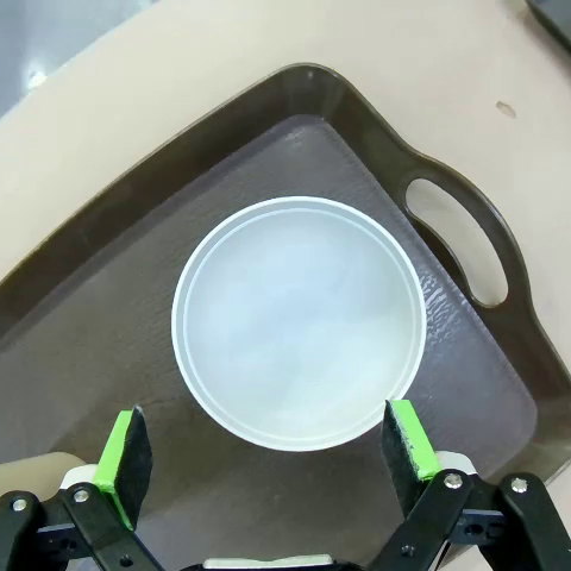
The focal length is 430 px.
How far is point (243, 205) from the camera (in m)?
0.25
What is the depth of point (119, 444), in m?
0.11
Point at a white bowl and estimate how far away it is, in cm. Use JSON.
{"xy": [300, 308], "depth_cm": 23.1}
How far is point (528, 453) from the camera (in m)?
0.22
